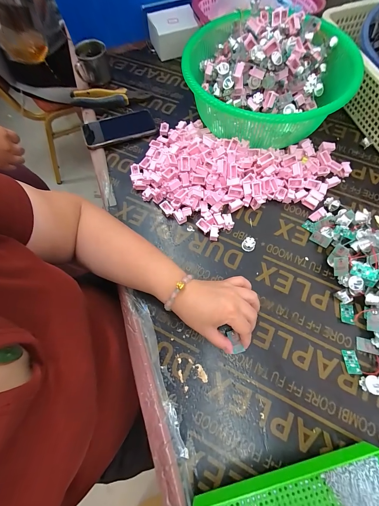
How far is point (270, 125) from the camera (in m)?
0.404
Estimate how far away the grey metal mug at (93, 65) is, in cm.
57.2
